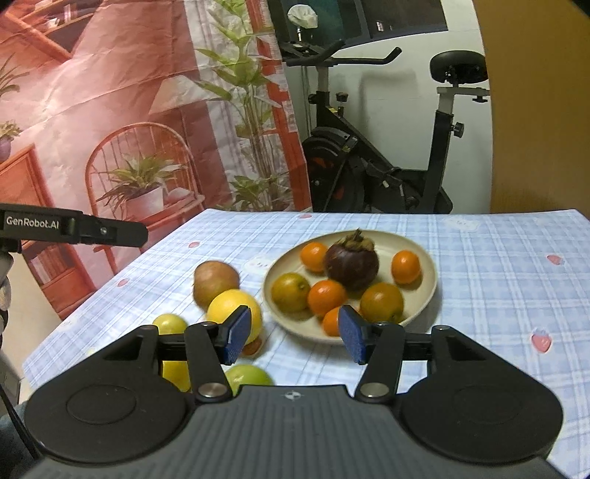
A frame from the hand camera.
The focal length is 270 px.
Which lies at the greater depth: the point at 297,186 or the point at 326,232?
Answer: the point at 297,186
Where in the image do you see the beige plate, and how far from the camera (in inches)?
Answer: 430,291, 9 inches
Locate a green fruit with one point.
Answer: 249,376
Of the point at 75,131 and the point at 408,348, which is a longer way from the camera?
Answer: the point at 75,131
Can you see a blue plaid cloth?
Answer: yep
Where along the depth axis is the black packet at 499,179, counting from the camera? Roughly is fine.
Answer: no black packet visible
